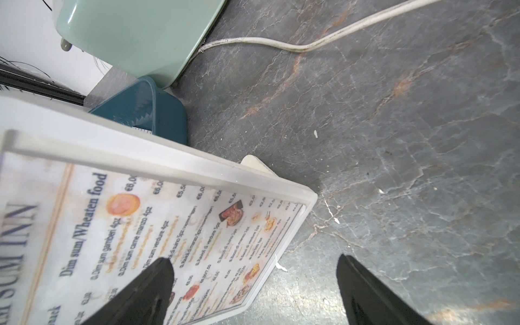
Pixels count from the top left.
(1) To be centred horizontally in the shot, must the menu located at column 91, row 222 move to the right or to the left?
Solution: right
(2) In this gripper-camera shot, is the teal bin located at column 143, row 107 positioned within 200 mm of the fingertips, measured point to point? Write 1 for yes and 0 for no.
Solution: 0
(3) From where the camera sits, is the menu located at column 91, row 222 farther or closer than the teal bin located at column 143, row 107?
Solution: closer
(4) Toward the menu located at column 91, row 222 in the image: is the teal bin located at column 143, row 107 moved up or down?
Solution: down
